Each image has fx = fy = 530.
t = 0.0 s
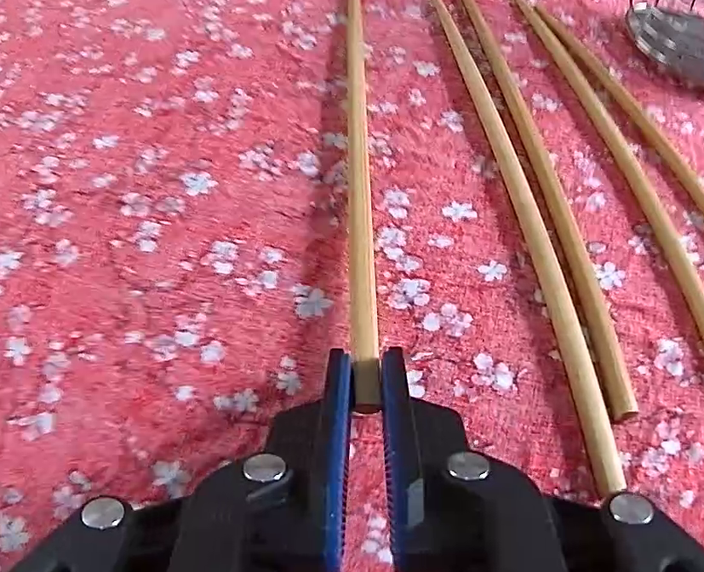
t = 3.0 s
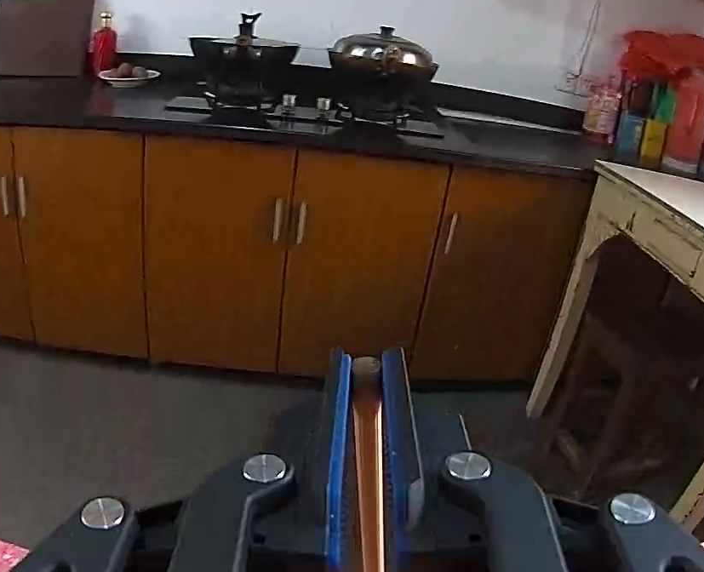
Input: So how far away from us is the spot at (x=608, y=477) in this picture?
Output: 119.3 cm
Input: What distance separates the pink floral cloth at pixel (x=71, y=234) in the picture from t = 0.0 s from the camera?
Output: 16.0 cm
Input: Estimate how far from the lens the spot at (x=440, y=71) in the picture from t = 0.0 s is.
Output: 21.1 cm
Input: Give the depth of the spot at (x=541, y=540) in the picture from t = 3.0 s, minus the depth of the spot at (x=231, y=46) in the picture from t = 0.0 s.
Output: -16.2 cm
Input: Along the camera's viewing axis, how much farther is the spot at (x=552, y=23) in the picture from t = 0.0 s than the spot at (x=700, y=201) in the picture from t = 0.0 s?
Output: 7.3 cm
